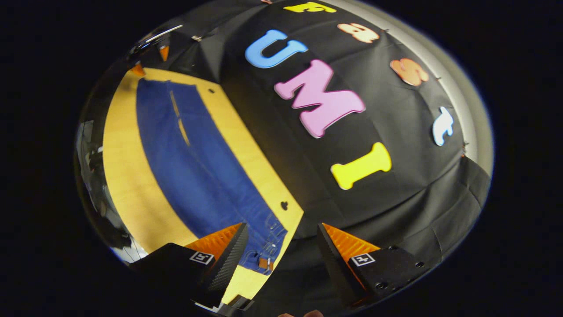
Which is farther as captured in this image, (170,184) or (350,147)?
(350,147)

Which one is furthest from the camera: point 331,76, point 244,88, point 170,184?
point 244,88

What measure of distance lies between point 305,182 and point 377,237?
1.816 ft

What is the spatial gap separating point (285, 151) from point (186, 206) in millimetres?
529

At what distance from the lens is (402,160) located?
0.51 m

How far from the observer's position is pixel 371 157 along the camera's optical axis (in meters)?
0.55

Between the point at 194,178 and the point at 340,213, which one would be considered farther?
the point at 340,213

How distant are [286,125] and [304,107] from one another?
0.13 m

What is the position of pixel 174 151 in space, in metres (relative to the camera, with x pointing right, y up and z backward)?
(-0.343, 0.039, -0.353)

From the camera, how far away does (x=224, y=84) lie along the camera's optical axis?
2.342 ft

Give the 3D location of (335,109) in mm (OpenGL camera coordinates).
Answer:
(234, 258, -547)

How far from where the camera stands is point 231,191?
46.9cm

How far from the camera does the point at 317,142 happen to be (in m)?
0.62

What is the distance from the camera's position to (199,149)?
1.476 ft

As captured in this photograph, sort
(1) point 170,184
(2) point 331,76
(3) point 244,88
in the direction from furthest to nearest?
(3) point 244,88
(2) point 331,76
(1) point 170,184

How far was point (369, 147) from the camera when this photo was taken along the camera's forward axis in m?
0.54

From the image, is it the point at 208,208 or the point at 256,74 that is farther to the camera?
the point at 256,74

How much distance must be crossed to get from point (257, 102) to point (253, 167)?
15.01 inches

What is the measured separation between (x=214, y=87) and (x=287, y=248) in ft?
4.12

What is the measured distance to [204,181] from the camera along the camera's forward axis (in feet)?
1.30

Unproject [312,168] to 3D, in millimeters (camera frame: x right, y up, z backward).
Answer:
(146, -35, -668)

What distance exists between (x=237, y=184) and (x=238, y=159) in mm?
142

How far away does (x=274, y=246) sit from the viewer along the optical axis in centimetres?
44.9
